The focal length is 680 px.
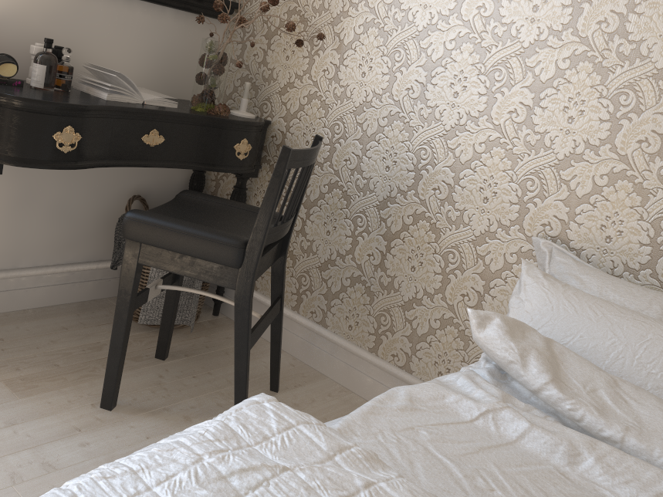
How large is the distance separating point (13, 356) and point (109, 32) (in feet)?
3.73

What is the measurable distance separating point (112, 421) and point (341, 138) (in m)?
1.18

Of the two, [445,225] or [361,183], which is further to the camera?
[361,183]

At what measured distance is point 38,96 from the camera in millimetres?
1874

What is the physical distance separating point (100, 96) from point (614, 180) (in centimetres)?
156

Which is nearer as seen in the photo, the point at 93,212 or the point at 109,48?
the point at 109,48

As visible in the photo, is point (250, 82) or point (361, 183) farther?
point (250, 82)

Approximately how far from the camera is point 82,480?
880 millimetres

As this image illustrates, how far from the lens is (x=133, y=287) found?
1.88 meters

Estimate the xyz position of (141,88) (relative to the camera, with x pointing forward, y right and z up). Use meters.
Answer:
(2.42, -0.69, 0.58)

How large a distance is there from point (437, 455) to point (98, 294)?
1858 millimetres

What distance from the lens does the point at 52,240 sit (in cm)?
247

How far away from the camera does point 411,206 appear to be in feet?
7.34

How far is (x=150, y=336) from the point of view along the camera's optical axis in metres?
2.48

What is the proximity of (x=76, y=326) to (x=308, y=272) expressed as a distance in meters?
0.85

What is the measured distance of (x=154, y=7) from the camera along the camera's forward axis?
2.44 meters

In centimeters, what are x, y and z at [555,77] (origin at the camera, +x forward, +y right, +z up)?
(190, 63, 48)

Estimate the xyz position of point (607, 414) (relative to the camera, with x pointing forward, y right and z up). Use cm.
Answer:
(136, 53, -32)

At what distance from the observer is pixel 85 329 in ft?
7.96

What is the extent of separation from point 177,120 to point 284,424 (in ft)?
4.73

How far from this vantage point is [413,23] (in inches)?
85.7

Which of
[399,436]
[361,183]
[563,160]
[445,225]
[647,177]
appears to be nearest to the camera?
[399,436]

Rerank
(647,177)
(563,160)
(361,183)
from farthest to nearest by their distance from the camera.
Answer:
(361,183), (563,160), (647,177)
